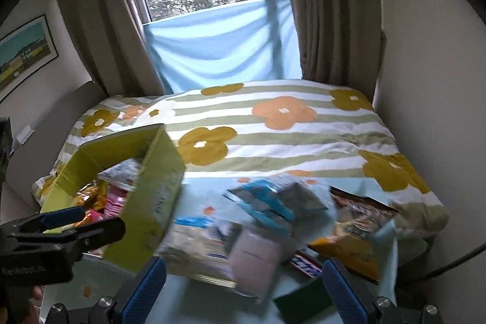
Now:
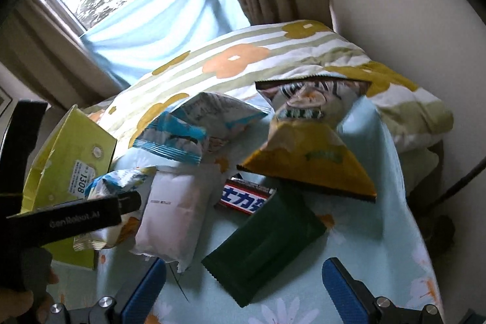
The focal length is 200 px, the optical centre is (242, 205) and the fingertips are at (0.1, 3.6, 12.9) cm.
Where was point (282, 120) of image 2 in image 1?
[347, 232]
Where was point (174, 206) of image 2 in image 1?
[262, 260]
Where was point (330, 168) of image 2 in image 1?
[361, 263]
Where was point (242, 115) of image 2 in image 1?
[314, 207]
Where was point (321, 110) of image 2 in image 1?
[369, 234]
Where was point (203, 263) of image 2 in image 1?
[275, 301]
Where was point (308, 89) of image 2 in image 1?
[367, 218]
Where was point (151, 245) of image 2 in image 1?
[236, 282]
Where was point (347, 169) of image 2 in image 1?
[369, 266]
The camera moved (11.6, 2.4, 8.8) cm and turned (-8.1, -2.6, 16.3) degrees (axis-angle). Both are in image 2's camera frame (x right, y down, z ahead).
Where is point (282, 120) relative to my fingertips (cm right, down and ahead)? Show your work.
Match in image 1: (347, 232)
Lens distortion: too large to triangulate
Depth ≈ 13.4 cm
Right of the camera ≈ 2.9 cm
Down from the camera ≈ -6.2 cm
From the fingertips = (right, down, depth) - fingertips = (2.9, -6.2, 13.4) - (0.1, 3.6, 12.9) = (2.8, -9.8, 0.5) cm
Would the fingertips close on that exact spot? no
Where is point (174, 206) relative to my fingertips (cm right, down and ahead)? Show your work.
Match in image 1: (262, 260)
Lens distortion: small
Corrected for the turn = (262, 260) rotated by (8.1, 2.6, -16.3) degrees = (281, 222)
Parallax in x = 281 - 174 = 107 px
Pixels from centre = 281 - 242 = 39 px
Depth = (focal length · move right - pixels from centre · move ahead) / parallax = (200 · 11.6 - 39 · 8.8) / 107 = (2320 - 343.2) / 107 = 1976.8 / 107 = 18.5 cm
Right of the camera ≈ -6.6 cm
Down from the camera ≈ 0.1 cm
From the fingertips = (right, down, depth) - fingertips = (-6.6, 0.1, 18.5) - (0.1, 3.6, 12.9) = (-6.7, -3.5, 5.6) cm
Would the fingertips close on that exact spot? no
